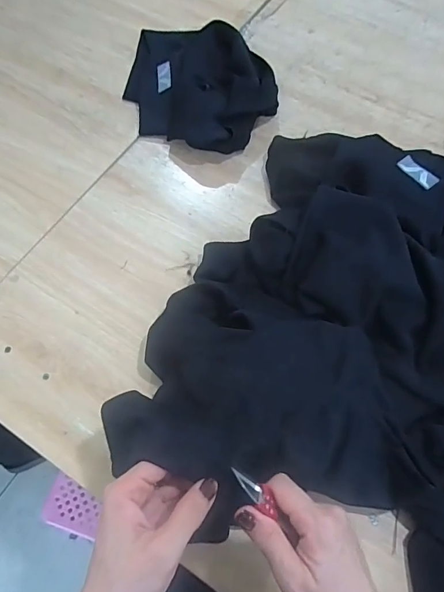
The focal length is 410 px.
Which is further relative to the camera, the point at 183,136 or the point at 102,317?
the point at 183,136

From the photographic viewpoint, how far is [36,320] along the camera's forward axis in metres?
0.552

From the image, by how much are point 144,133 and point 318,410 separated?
51.4 centimetres

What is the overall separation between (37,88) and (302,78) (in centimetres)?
45.9

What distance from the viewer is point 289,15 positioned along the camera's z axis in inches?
30.96

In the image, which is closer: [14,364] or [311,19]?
[14,364]

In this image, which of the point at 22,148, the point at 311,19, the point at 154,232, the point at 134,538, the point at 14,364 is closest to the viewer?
the point at 134,538

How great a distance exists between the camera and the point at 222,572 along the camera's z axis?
42.9cm

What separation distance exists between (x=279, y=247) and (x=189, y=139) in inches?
10.56

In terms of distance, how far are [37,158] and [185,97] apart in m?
0.258

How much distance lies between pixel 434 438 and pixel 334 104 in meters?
0.537

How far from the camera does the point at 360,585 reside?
27.6 cm

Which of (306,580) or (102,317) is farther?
(102,317)

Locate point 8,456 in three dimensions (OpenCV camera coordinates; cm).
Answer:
(-58.5, 43.9, 112.5)

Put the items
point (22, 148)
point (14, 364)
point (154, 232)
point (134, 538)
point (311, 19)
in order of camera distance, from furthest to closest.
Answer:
point (311, 19) → point (22, 148) → point (154, 232) → point (14, 364) → point (134, 538)

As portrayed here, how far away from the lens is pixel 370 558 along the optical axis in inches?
17.03

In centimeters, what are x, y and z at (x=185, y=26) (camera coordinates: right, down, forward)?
(-6.9, -50.6, 77.2)

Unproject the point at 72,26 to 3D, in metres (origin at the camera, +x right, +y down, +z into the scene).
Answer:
(-0.278, -0.502, 0.771)

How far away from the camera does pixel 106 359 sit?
525mm

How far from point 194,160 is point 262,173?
11.0cm

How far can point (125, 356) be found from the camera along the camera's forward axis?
1.733ft

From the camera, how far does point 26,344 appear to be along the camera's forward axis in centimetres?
53.8

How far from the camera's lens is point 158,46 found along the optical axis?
0.742m
